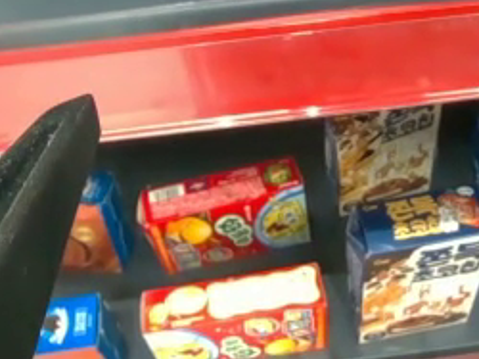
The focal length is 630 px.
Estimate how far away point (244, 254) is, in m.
0.646
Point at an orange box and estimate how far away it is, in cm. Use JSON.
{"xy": [221, 323], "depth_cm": 52.7}
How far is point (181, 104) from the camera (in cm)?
25.5
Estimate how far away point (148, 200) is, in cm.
59.7
